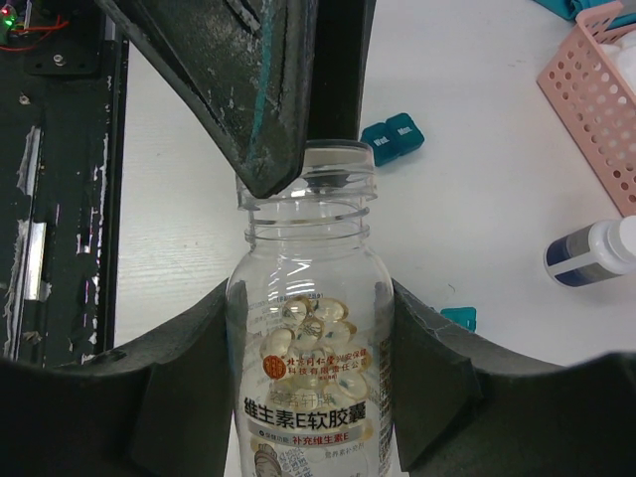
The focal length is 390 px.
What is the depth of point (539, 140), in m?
0.438
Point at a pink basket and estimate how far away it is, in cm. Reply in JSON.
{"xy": [588, 93], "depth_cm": 40.6}
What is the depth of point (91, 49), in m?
0.396
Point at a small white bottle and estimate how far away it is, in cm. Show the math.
Position in the image: (594, 253)
Edge pixels: (587, 226), (600, 280)
Apparent size = sqrt((600 - 587)**2 + (280 - 226)**2) = 56 px
Physical size ~ 5.0 cm
Distance = focal length * physical size / apparent size = 390 * 5.0 / 56 = 34.8 cm
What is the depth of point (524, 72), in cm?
46.8
